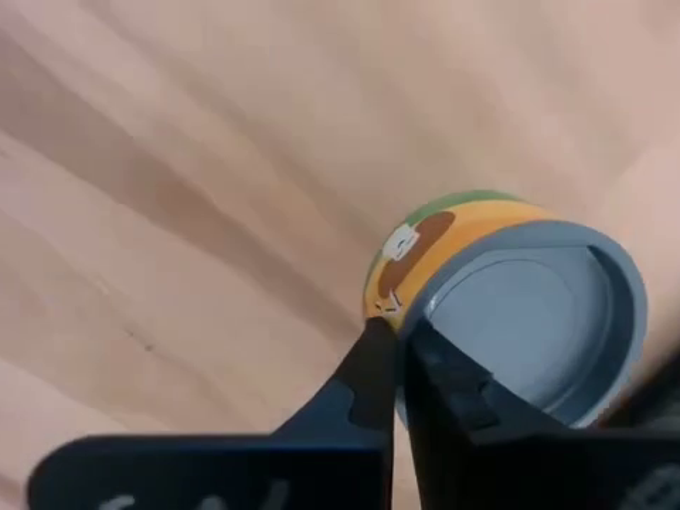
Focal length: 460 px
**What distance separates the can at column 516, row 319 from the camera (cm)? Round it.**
It's about 12 cm away.

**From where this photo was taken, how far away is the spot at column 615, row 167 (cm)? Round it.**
I'd estimate 18 cm.

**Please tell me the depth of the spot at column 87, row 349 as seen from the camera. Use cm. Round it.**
Its depth is about 17 cm.

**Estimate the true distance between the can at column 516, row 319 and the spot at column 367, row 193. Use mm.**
I'd say 70 mm.

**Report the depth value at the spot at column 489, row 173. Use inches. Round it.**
The depth is 7 in.

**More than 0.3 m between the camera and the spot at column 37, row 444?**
No.

